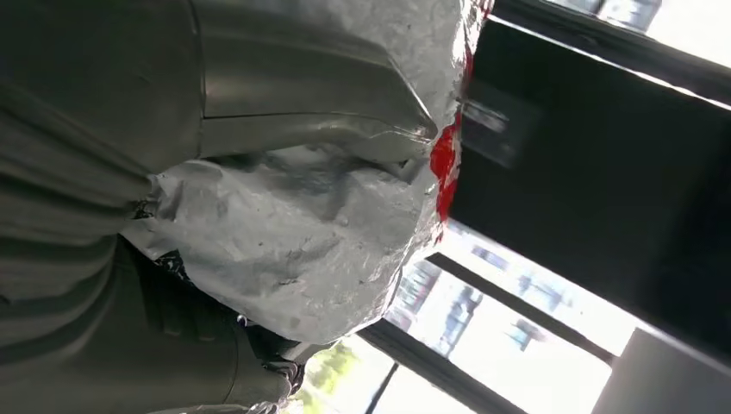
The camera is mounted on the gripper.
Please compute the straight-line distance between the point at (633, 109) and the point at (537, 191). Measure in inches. approx 2.9in
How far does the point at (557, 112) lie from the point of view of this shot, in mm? It's 228mm away.
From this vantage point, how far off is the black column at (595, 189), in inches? 8.6in, roughly.
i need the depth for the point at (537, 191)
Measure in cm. Its depth is about 22.5cm.
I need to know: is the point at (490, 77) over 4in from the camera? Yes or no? Yes
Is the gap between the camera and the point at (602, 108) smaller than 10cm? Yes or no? No
